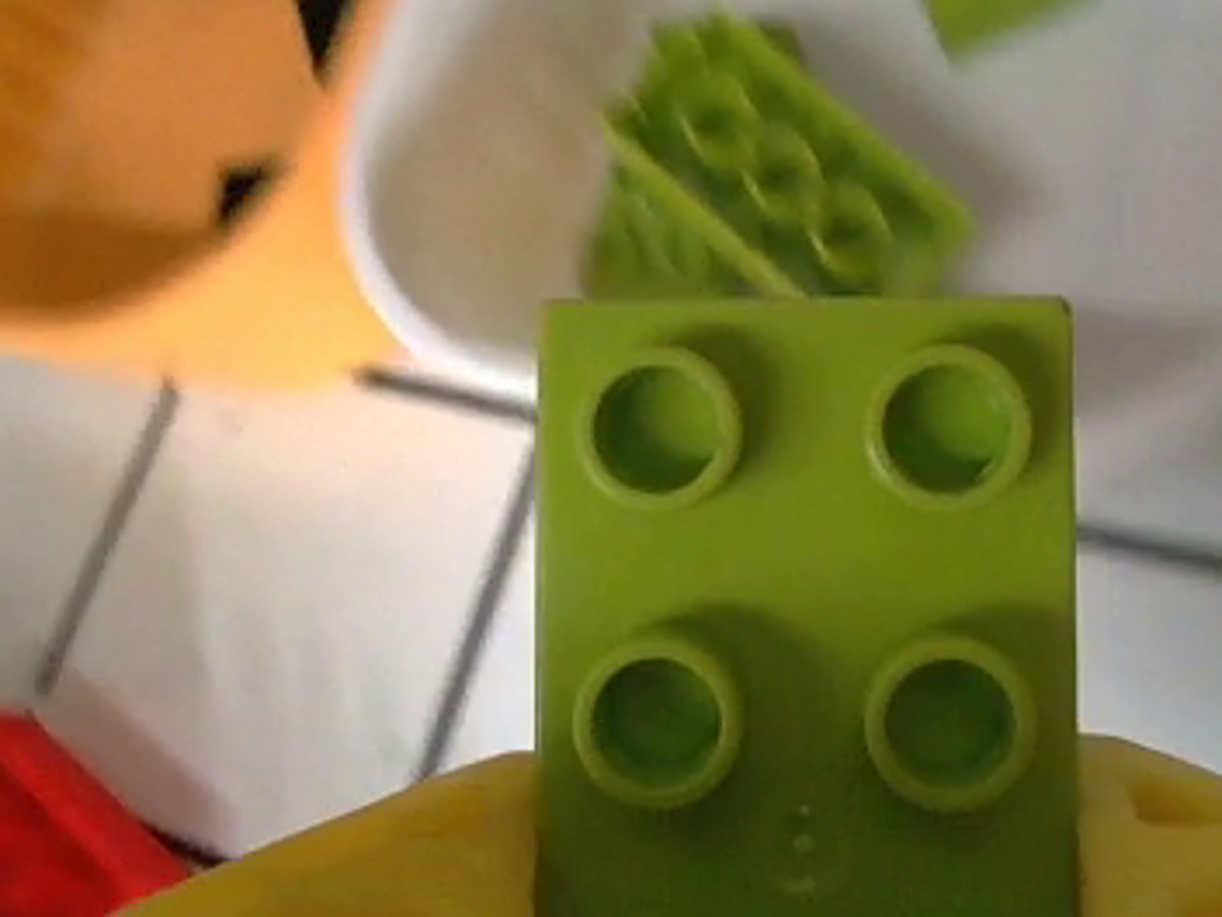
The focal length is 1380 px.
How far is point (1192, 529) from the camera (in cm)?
22.7
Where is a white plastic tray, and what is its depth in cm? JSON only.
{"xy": [1161, 151], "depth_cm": 25.2}
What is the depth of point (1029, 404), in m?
0.077
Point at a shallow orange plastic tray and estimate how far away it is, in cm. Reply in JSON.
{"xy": [43, 130], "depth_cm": 35.2}
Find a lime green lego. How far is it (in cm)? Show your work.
Position in the image: (814, 731)
Edges: (543, 719), (1074, 719)
Apparent size = 1074 − 543 = 531 px
Real size ≈ 3.0 cm
Distance from the camera = focal length × real size ÷ apparent size = 1380 × 3.0 ÷ 531 = 7.8 cm
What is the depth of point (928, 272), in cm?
23.8
